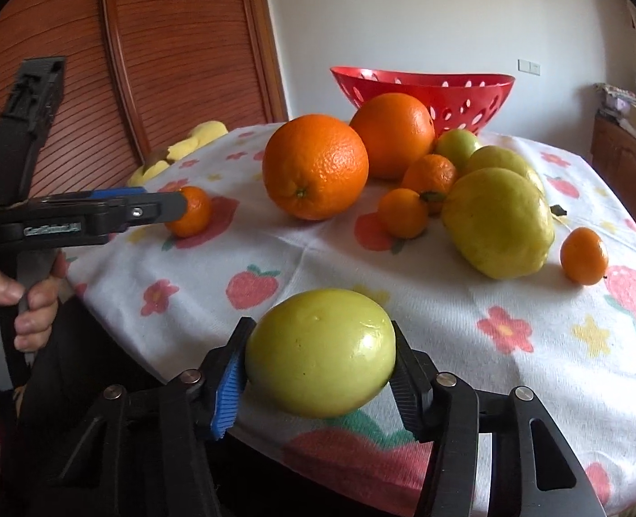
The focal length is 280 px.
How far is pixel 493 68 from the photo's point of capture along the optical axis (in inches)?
49.26

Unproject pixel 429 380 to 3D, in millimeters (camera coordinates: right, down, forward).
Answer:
(35, 39, 76)

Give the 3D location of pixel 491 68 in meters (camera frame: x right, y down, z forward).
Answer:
(1.171, -1.270, 1.263)

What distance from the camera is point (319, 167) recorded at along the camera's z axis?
16.2 centimetres

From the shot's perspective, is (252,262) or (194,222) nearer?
(252,262)

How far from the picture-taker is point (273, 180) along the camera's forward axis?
0.579 ft

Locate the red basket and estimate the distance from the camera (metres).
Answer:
(424, 89), 0.220 metres

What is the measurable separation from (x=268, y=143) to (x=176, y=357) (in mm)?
152

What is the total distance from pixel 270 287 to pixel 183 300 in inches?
2.37

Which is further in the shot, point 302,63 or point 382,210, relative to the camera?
point 302,63

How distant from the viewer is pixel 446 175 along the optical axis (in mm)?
173

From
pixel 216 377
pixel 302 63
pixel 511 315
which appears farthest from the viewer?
pixel 302 63

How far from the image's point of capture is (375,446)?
88 mm

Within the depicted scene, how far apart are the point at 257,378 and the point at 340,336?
0.032m

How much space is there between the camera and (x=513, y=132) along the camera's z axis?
57.95 inches

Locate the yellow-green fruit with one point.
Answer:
[321,352]

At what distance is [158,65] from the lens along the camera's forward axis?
0.651 m

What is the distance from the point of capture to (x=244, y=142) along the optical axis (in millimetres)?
442

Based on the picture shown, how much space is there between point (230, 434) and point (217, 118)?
44.97 inches
